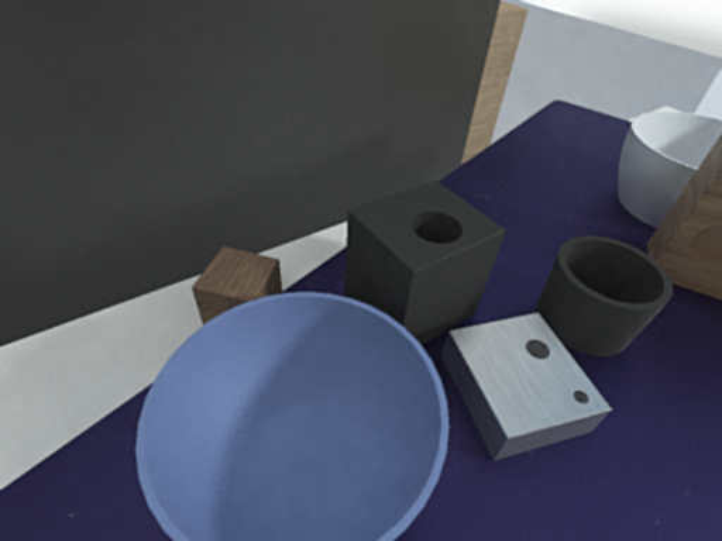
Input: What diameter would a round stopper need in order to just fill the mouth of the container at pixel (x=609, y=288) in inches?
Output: 2.2 inches.
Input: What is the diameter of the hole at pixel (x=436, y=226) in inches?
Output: 1.1 inches.
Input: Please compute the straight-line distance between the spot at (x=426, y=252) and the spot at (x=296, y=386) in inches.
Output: 4.0 inches.
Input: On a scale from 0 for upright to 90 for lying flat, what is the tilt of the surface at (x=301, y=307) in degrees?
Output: 10 degrees.
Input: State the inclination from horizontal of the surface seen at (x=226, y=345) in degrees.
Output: 71 degrees.
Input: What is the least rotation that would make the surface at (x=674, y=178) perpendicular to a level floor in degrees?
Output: 7 degrees.
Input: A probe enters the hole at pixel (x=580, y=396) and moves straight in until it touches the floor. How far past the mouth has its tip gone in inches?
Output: 0.3 inches.
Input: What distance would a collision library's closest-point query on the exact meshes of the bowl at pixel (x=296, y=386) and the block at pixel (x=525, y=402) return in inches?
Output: 1.3 inches.
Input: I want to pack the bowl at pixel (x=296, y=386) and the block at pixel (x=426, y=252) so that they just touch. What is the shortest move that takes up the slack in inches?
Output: 0.6 inches.
